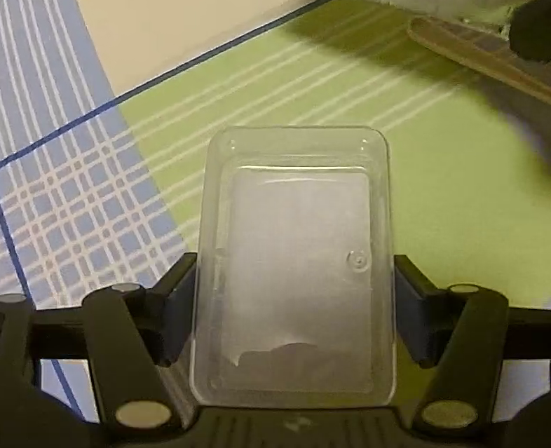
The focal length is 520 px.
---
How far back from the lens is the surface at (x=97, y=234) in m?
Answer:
0.197 metres.
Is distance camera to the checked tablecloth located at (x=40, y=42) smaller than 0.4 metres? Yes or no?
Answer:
Yes.
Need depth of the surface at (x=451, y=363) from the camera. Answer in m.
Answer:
0.076 metres.
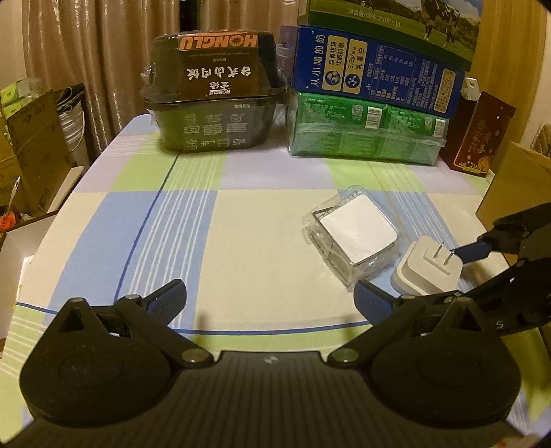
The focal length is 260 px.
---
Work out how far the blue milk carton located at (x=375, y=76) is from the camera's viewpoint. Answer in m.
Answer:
0.265 metres.
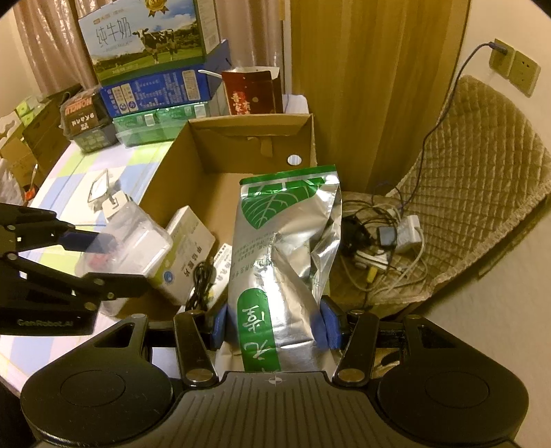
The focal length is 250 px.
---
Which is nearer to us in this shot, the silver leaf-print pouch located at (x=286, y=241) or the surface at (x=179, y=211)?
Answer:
The silver leaf-print pouch located at (x=286, y=241).
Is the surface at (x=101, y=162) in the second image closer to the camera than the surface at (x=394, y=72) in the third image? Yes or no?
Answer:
Yes.
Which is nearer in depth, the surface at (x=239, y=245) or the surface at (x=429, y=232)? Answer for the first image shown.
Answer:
The surface at (x=239, y=245).
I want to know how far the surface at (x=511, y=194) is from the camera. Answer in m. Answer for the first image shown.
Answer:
0.194 metres.
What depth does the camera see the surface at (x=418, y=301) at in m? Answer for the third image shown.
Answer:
0.640 metres.
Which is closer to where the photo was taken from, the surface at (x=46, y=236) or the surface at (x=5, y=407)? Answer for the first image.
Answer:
The surface at (x=5, y=407).
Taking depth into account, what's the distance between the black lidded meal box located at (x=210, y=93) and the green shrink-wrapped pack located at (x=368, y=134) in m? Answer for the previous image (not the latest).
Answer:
0.205 metres.
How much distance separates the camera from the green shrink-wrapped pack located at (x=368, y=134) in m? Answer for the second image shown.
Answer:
0.313 metres.
